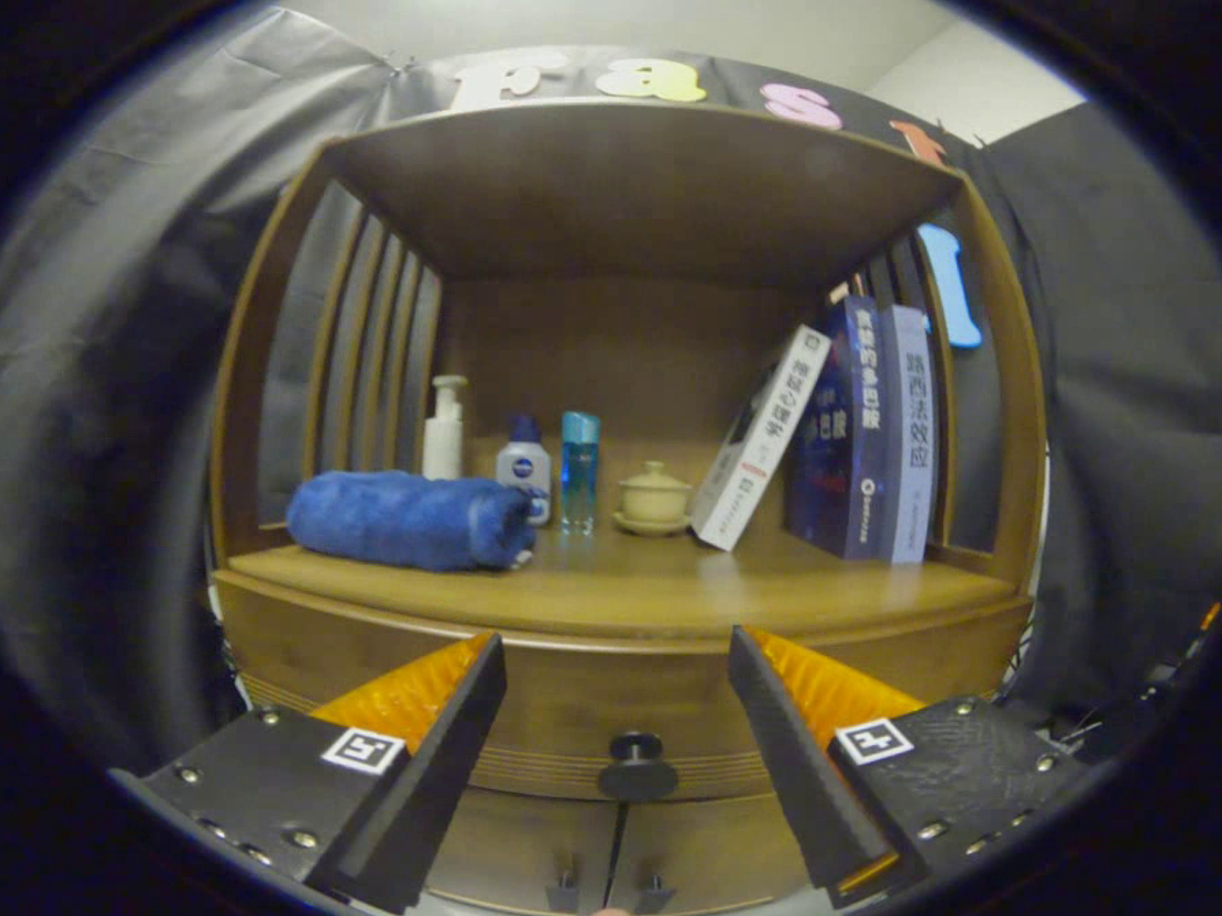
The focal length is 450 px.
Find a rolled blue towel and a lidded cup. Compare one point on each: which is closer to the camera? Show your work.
Rolled blue towel: at (410, 518), depth: about 26.0 cm
Lidded cup: at (654, 498), depth: about 44.4 cm
Depths: 26.0 < 44.4
Closer: rolled blue towel
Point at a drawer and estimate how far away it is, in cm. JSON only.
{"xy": [608, 722], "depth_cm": 18.3}
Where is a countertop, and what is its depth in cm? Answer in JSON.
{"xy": [622, 585], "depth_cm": 26.7}
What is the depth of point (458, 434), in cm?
47.7
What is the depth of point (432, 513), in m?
0.263
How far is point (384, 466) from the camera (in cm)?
43.5
